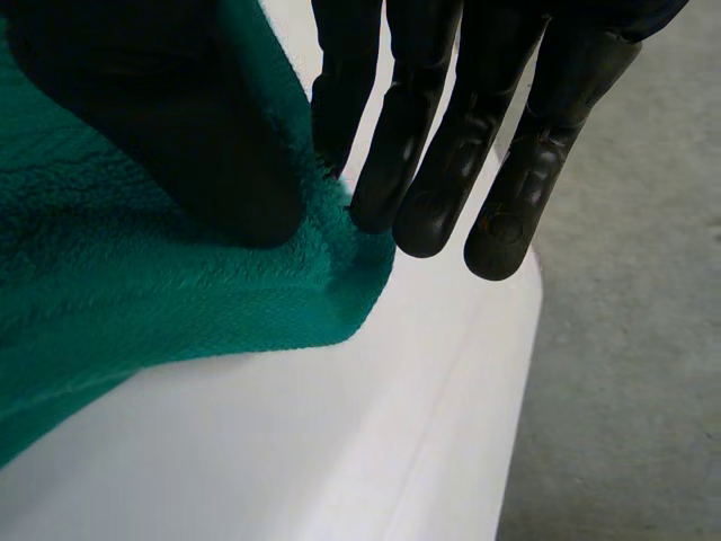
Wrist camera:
How far away does the grey floor near 630,373 sit from the point where this was shot?
~66.2cm
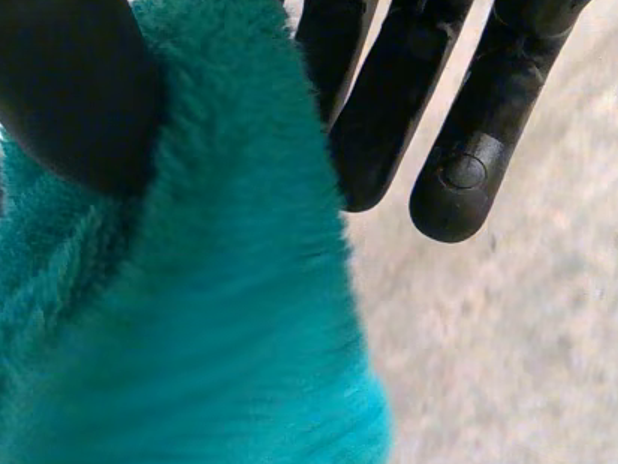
How far away does pixel 499,428 sit from the point where this was shot?
~64.4cm
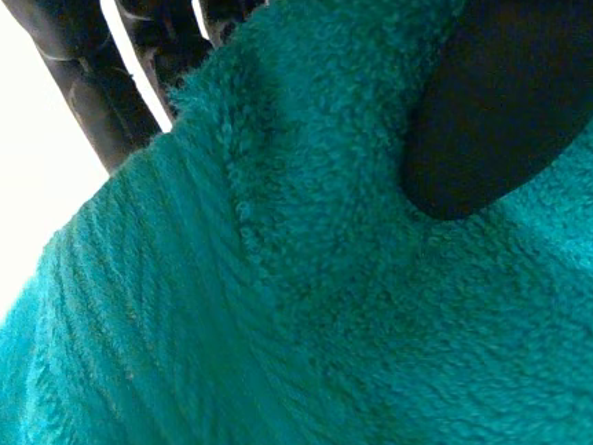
How far away does pixel 3,29 sit from the point where this was shot?
~56.4cm
